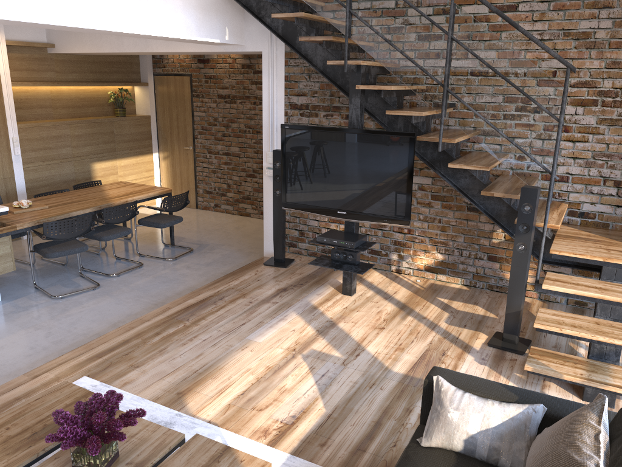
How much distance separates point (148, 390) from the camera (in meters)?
3.38

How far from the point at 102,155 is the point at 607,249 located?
6.80m

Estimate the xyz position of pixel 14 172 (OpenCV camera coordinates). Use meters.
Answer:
(-3.77, -0.88, 6.85)

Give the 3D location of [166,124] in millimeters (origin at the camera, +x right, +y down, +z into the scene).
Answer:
(-2346, -1908, 8759)

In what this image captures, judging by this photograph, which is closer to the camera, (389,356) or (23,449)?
(23,449)

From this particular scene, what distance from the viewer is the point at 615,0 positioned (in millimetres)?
4094

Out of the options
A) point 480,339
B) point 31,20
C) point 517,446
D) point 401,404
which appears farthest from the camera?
point 480,339

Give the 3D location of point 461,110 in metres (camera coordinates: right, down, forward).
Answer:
(1.09, -0.95, 3.90)

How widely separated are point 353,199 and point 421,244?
1.16 metres

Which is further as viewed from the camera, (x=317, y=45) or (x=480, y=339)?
(x=317, y=45)

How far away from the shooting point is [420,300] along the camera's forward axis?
4861 mm

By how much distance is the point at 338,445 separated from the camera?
9.54 feet

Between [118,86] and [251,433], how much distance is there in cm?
704

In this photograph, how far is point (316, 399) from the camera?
10.9 ft

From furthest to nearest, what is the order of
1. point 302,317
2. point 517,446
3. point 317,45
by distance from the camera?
point 317,45, point 302,317, point 517,446

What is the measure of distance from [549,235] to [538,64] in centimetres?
142

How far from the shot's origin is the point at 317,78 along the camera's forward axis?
541 centimetres

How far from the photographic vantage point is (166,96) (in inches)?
339

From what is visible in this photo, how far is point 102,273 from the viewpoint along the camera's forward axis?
585 centimetres

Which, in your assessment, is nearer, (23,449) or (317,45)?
(23,449)

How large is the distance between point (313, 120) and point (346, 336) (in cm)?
244

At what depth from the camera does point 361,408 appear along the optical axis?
324 centimetres

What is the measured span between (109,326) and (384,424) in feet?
8.92
